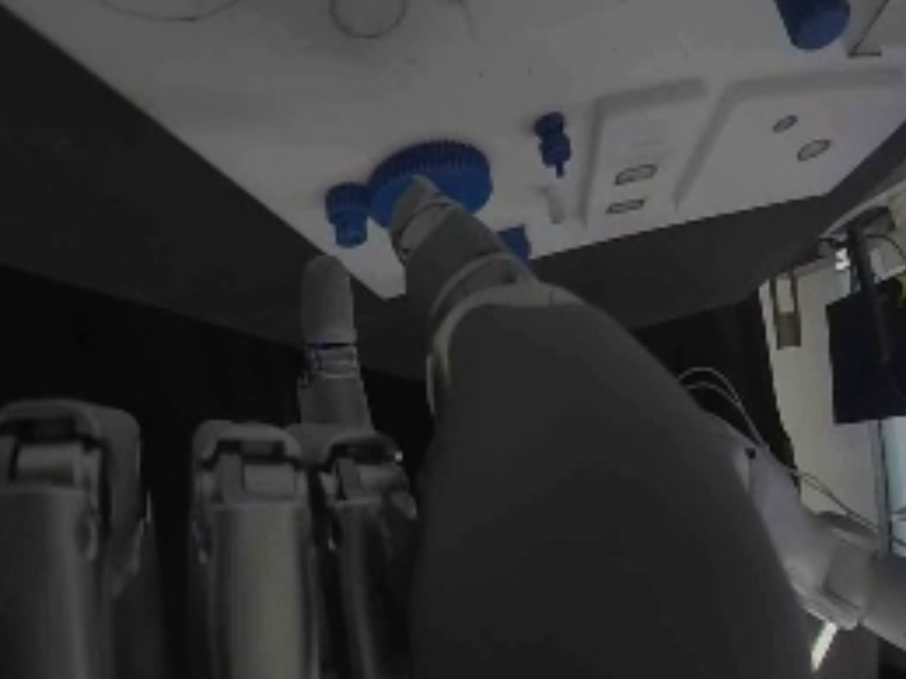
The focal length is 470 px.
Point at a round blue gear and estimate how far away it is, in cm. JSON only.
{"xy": [456, 169], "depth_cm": 19.7}
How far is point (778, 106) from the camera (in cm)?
17.3
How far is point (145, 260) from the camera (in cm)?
24.4
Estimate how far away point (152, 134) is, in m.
0.154
